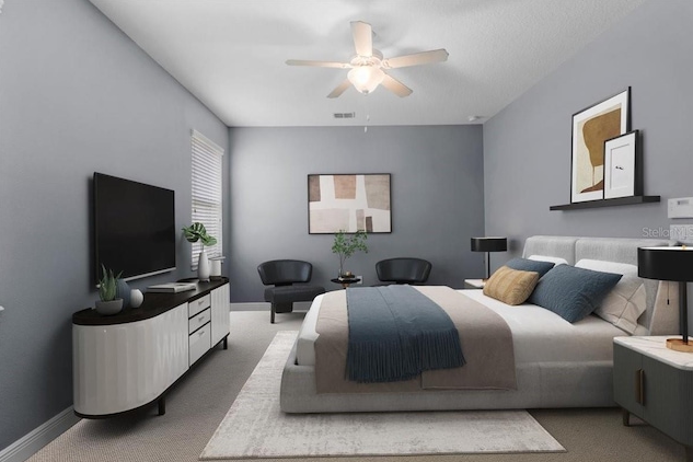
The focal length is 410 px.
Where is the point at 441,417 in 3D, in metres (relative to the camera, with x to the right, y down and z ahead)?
(0.61, 1.19, 2.65)

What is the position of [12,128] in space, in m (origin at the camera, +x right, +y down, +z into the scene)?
(-1.77, -0.54, 2.20)

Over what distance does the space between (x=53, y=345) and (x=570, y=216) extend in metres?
4.27

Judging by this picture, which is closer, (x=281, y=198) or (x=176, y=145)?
(x=176, y=145)

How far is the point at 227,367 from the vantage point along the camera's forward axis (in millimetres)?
3738

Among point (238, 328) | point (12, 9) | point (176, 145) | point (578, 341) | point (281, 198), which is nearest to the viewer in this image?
point (12, 9)

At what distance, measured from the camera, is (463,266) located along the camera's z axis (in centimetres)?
634

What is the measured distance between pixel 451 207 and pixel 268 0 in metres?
4.27

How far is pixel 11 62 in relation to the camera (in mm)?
2213

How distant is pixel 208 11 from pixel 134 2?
0.50 meters

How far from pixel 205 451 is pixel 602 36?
421cm

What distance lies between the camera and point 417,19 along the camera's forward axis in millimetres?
3160

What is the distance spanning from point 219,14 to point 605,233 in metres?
3.53

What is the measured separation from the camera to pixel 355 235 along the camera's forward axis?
6.30 m

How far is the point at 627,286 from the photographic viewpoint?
284cm

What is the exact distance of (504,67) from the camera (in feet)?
13.5

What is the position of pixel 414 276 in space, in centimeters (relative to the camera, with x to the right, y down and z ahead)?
(98, 66, 601)

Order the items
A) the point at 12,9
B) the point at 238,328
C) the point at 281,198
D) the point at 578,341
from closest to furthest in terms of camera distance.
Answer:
the point at 12,9 < the point at 578,341 < the point at 238,328 < the point at 281,198

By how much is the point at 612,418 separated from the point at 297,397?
200 centimetres

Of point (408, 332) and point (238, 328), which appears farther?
point (238, 328)

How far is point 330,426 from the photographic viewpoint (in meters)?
2.56

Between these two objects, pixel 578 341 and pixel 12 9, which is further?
pixel 578 341

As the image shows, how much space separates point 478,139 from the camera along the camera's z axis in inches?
251
